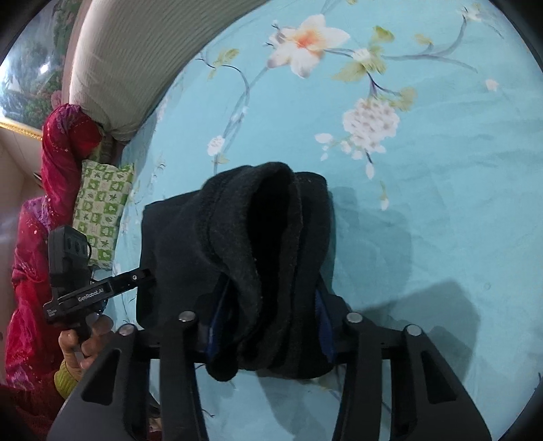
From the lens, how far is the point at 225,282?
0.10m

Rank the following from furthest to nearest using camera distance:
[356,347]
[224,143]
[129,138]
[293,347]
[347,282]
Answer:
[129,138]
[224,143]
[347,282]
[293,347]
[356,347]

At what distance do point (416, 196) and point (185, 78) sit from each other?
46.7 centimetres

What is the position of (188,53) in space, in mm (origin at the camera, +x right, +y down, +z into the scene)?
(-184, -392, 334)

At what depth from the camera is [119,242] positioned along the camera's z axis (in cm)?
51.3

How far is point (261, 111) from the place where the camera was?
21.7 centimetres

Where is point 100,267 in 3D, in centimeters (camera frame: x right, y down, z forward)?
(-57.7, 15.0, 53.1)

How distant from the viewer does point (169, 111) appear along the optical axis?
39.7 cm

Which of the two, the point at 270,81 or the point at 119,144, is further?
the point at 119,144

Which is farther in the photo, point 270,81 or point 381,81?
point 270,81

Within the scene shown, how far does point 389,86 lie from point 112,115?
78.7 cm

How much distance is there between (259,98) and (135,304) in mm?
463

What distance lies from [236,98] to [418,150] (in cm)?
24.1

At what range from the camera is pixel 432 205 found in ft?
0.31

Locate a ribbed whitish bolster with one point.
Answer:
(135,61)

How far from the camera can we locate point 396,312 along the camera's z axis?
9.8 cm

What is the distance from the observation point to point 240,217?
95mm

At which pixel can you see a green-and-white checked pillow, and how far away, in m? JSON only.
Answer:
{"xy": [101, 204], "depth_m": 0.526}

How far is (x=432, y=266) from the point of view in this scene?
8.9cm
